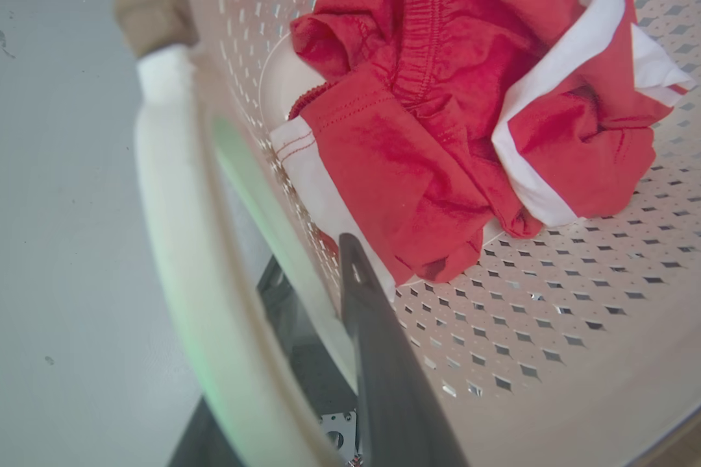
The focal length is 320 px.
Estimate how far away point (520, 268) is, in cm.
20.6
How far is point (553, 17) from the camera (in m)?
0.167
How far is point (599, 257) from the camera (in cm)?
18.5
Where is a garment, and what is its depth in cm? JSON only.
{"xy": [481, 112], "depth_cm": 20.0}
